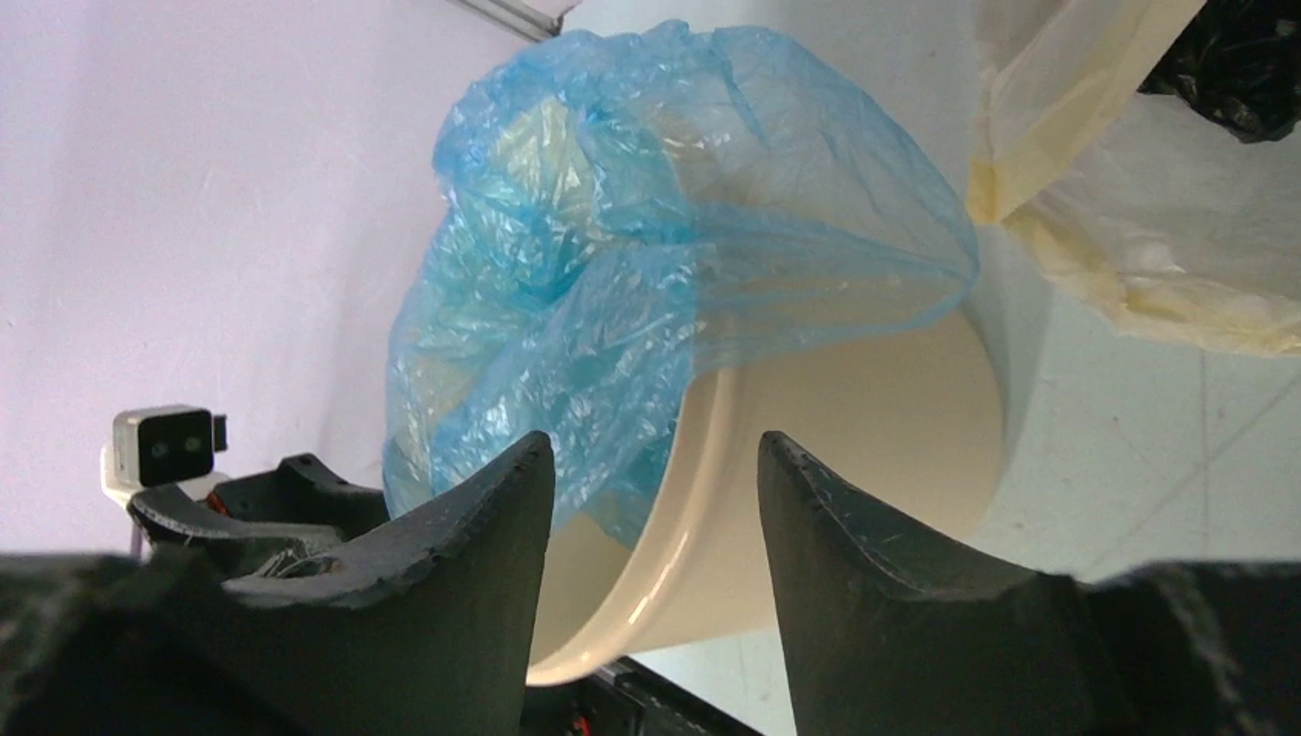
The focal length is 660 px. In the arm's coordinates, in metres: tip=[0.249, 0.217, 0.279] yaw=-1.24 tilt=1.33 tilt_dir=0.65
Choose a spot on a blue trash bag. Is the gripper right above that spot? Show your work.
Blue trash bag: at (706, 221)
Where the gripper would land: (1097, 500)
Gap right in the picture ≈ -0.004 m
Gap up in the picture ≈ 0.066 m
Picture right, in the arm's axes = (cos(yaw), sin(yaw)) = (cos(-1.24), sin(-1.24)) = (0.325, -0.946)
Picture up, in the arm's axes = (-sin(yaw), cos(yaw)) = (0.946, 0.325)
Move = gap right × picture right + gap up × picture up = -0.004 × (0.325, -0.946) + 0.066 × (0.946, 0.325) = (0.061, 0.025) m
Goal = tip + move = (0.249, 0.217) + (0.061, 0.025) = (0.310, 0.242) m
Length of the move = √(0.061² + 0.025²) = 0.066 m
Lined up (within 0.02 m)? 0.066 ≥ 0.02, so no
